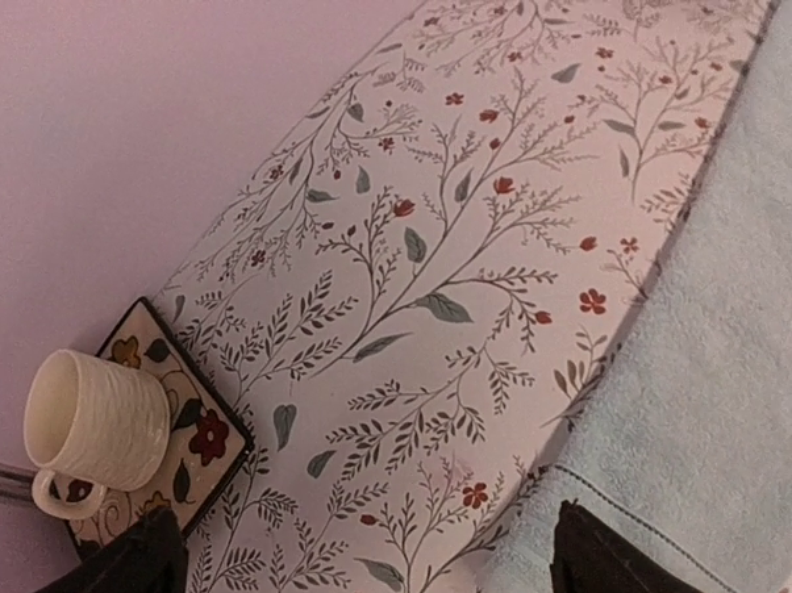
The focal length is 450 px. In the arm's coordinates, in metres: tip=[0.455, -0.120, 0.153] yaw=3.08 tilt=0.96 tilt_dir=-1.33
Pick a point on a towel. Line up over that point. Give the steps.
Towel: at (676, 454)
Where the gripper would land: (480, 517)
Error right in the picture ~ 0.109 m
Error up in the picture ~ 0.019 m
Picture right, in the arm's axes = (cos(yaw), sin(yaw)) = (cos(3.08), sin(3.08)) = (-0.998, 0.062)
Picture up, in the arm's axes = (-sin(yaw), cos(yaw)) = (-0.062, -0.998)
Move = error right * picture right + error up * picture up = 0.109 * (-0.998, 0.062) + 0.019 * (-0.062, -0.998) = (-0.110, -0.012) m
Goal = tip + move = (0.455, -0.120) + (-0.110, -0.012) = (0.345, -0.132) m
Length of the move = sqrt((-0.110)**2 + (-0.012)**2) = 0.111 m
Lined up already (within 0.02 m)? 0.111 >= 0.02, so no
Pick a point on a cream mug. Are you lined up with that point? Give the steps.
Cream mug: at (98, 413)
Where the gripper would land: (480, 517)
Error right in the picture ~ -0.228 m
Error up in the picture ~ 0.056 m
Picture right, in the arm's axes = (cos(yaw), sin(yaw)) = (cos(3.08), sin(3.08)) = (-0.998, 0.062)
Picture up, in the arm's axes = (-sin(yaw), cos(yaw)) = (-0.062, -0.998)
Move = error right * picture right + error up * picture up = -0.228 * (-0.998, 0.062) + 0.056 * (-0.062, -0.998) = (0.224, -0.070) m
Goal = tip + move = (0.455, -0.120) + (0.224, -0.070) = (0.679, -0.190) m
Length of the move = sqrt(0.224**2 + (-0.070)**2) = 0.235 m
Lined up (within 0.02 m)? 0.235 >= 0.02, so no
